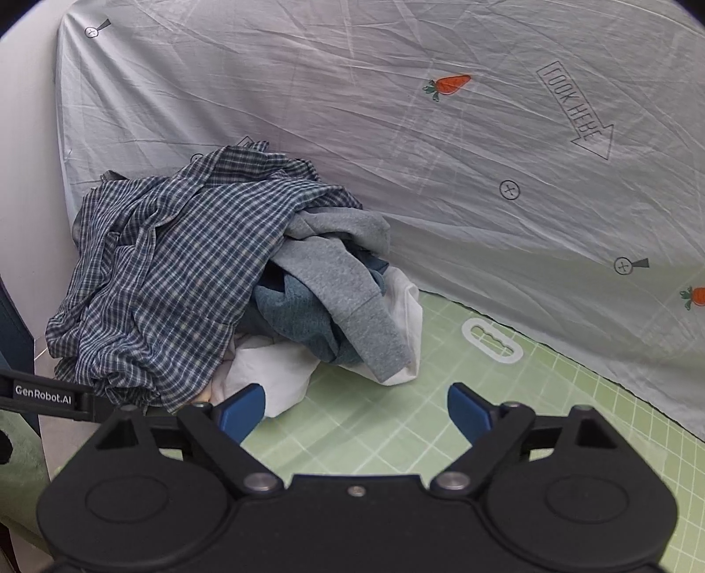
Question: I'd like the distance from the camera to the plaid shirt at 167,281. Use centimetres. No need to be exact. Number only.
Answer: 32

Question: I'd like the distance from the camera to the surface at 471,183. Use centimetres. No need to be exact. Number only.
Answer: 41

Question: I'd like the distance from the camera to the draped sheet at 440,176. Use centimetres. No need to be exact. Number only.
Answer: 44

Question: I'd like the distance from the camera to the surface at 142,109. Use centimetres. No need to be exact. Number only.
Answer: 37

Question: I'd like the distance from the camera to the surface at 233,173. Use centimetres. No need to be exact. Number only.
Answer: 37

